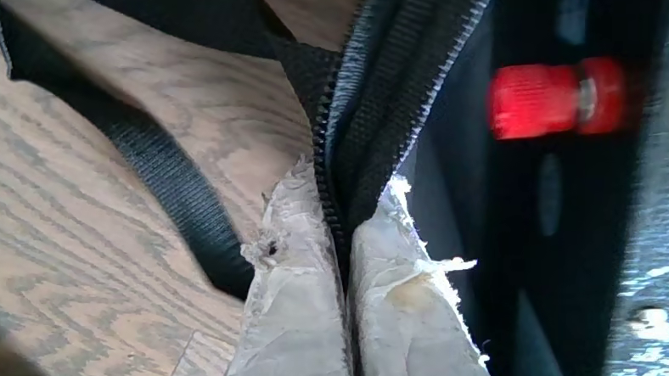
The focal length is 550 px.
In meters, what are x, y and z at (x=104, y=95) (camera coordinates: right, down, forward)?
(-0.109, -0.044, 0.253)

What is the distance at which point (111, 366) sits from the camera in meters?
0.34

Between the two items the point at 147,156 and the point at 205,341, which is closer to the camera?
the point at 147,156

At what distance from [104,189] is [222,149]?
2.73 inches

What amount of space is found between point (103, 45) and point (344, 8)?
110 millimetres

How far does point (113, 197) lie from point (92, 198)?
1.2cm

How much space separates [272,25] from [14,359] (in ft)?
0.90

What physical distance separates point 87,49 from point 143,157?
0.182 ft

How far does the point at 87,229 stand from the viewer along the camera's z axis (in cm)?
28.8

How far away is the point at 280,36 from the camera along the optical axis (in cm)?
23.3

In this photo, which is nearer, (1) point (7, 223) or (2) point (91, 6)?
(2) point (91, 6)

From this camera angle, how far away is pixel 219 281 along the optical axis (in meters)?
0.30

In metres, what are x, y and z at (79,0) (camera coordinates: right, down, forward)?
(-0.113, -0.083, 0.236)

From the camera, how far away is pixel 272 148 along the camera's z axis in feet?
0.87

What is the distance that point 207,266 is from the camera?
0.960ft

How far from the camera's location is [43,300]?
0.31 meters

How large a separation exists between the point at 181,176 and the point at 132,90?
47mm

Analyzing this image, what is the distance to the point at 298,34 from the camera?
24.0 cm

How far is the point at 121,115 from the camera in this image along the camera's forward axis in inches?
10.04

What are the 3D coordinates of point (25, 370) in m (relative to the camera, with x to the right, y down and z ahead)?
(-0.204, 0.120, 0.339)
